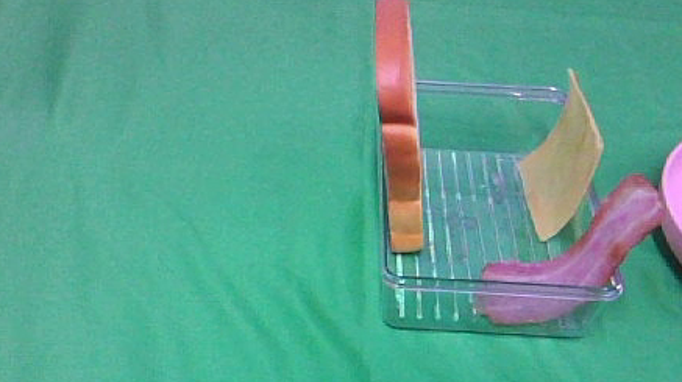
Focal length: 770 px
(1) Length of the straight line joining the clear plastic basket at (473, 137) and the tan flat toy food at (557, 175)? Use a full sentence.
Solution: A string stretched from the clear plastic basket at (473, 137) to the tan flat toy food at (557, 175) would measure 0.084 metres.
